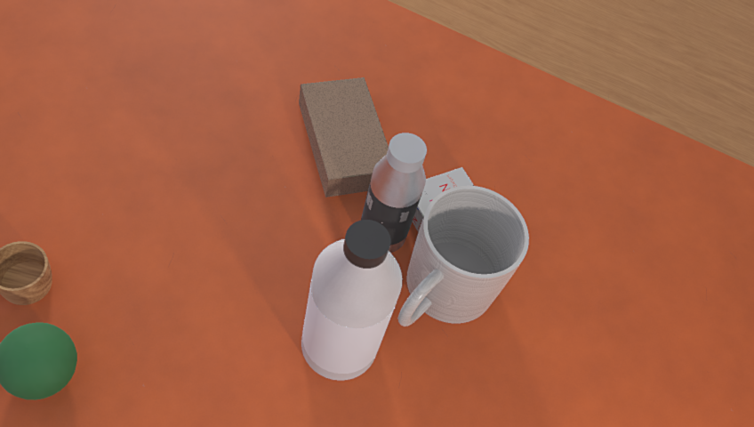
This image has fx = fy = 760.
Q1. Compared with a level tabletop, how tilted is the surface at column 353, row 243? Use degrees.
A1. 0

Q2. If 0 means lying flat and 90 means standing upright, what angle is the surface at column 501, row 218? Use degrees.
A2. 89

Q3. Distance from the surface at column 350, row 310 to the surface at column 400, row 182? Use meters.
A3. 0.13

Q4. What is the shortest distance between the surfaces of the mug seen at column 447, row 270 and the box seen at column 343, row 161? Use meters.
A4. 0.07

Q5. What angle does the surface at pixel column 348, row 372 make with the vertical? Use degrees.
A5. 0

